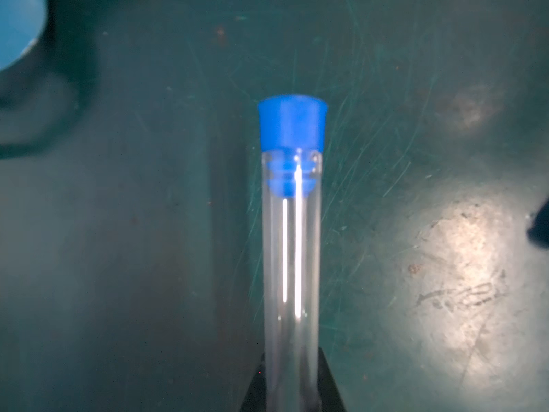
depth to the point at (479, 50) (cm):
9.2
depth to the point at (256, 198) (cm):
10.9
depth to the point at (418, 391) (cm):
9.4
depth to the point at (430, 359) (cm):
9.4
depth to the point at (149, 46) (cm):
11.8
